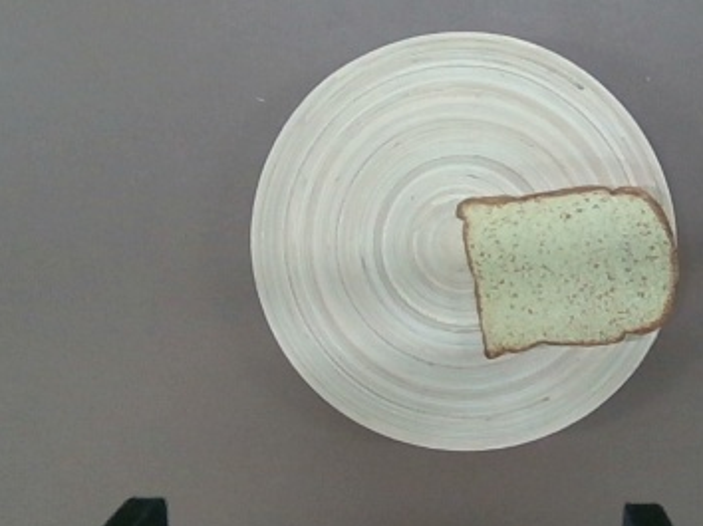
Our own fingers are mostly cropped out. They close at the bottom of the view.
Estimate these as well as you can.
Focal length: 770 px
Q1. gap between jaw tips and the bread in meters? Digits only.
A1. 0.377

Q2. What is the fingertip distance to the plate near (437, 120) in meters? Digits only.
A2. 0.400

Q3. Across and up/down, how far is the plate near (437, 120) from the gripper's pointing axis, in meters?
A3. 0.003 to the right, 0.104 up

